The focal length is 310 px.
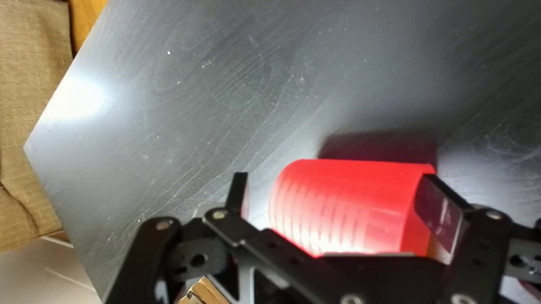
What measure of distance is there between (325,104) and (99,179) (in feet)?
1.088

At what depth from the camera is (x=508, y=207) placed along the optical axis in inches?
6.97

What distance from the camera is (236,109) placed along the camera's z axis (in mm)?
260

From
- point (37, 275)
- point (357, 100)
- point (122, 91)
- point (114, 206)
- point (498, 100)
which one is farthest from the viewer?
point (37, 275)

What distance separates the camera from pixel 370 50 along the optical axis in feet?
0.633

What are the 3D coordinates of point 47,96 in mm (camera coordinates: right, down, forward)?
(-772, -194, 1060)

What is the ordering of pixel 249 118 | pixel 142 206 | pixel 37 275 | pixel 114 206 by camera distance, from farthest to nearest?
1. pixel 37 275
2. pixel 114 206
3. pixel 142 206
4. pixel 249 118

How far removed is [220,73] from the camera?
25.9 centimetres

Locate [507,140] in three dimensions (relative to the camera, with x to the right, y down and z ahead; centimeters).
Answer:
(12.8, -0.7, 16.9)

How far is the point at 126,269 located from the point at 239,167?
0.622 ft

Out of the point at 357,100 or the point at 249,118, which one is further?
the point at 249,118

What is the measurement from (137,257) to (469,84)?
0.595 ft

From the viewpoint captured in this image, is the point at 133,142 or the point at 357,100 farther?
the point at 133,142

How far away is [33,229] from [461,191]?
123.7 cm

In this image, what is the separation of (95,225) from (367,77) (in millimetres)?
430

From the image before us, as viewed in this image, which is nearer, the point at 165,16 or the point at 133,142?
the point at 165,16

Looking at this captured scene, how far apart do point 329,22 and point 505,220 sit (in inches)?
5.87

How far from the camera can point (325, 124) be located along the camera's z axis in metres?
0.222

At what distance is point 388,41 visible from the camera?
0.612 ft

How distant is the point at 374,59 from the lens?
0.193 metres

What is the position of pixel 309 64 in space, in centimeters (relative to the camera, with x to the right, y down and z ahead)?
(2.5, -6.2, 21.6)

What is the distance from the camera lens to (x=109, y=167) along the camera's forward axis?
15.22 inches

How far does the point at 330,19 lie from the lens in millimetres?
201
